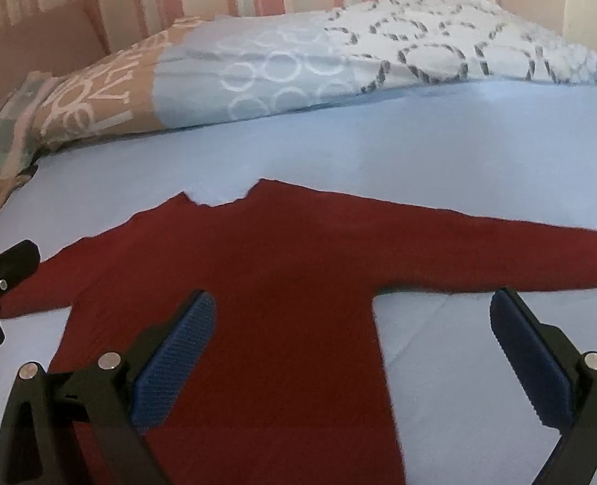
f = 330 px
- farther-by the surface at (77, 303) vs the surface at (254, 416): 13.2 centimetres
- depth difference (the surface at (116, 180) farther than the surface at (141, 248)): 18.5 centimetres
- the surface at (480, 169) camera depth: 47.4 centimetres
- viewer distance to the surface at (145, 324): 37.6 centimetres
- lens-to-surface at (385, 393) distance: 27.4 centimetres
